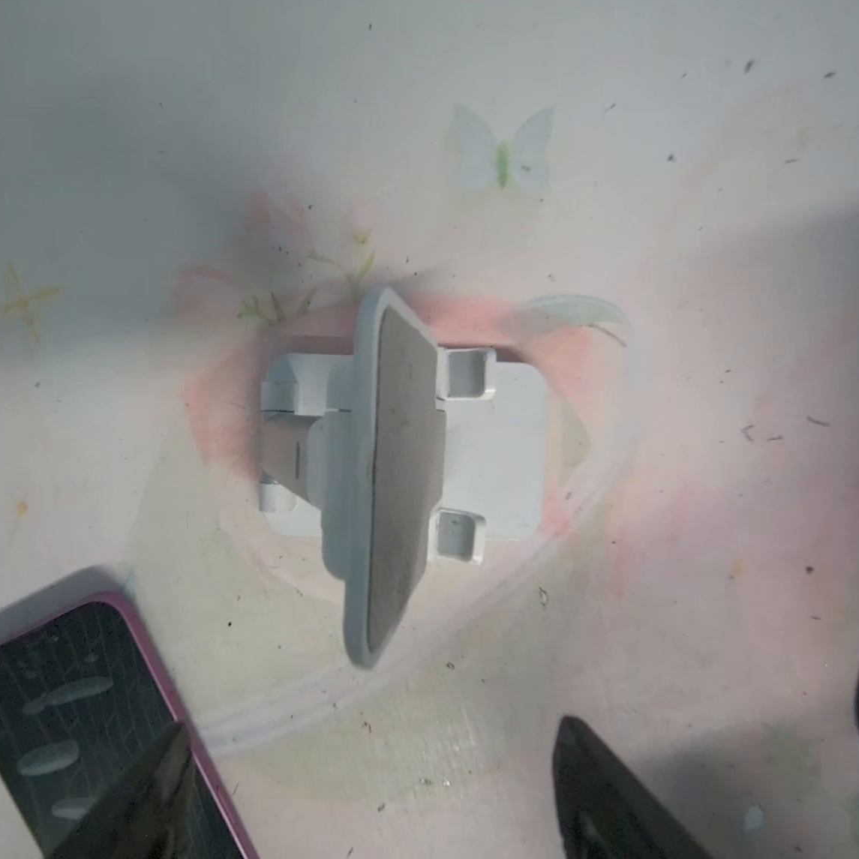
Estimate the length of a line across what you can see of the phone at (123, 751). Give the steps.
True size ≈ 7.3 cm
Edges: (17, 805), (188, 719)
Apparent size = sqrt((188 - 17)^2 + (805 - 719)^2) = 191 px
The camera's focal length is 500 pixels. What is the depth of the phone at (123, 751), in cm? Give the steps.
Depth = focal length * true size / apparent size = 500 * 7.3 / 191 = 19.1 cm
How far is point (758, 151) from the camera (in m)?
0.21
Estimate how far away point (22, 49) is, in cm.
19.3
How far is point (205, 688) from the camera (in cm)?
21.0
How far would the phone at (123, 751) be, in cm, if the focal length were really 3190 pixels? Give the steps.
Depth = focal length * true size / apparent size = 3190 * 7.3 / 191 = 121.9 cm
